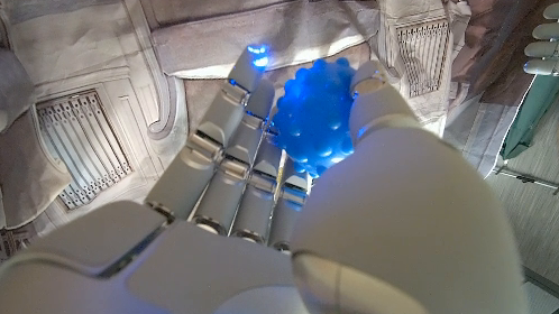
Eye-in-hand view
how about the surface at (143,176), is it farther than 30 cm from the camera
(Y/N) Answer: Y
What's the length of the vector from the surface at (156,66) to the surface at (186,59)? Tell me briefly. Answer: distance from the surface at (156,66) to the surface at (186,59) is roughly 5.7 cm
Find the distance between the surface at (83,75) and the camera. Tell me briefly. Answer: The camera is separated from the surface at (83,75) by 41.8 cm.
